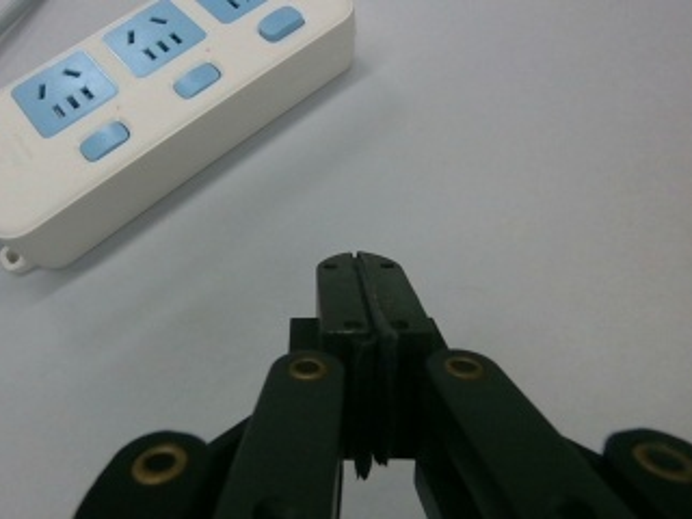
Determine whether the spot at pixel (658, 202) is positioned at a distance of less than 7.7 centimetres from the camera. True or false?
False.
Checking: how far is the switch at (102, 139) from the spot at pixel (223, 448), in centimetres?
14.8 centimetres
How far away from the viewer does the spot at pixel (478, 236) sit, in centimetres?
The depth is 18.3 centimetres.
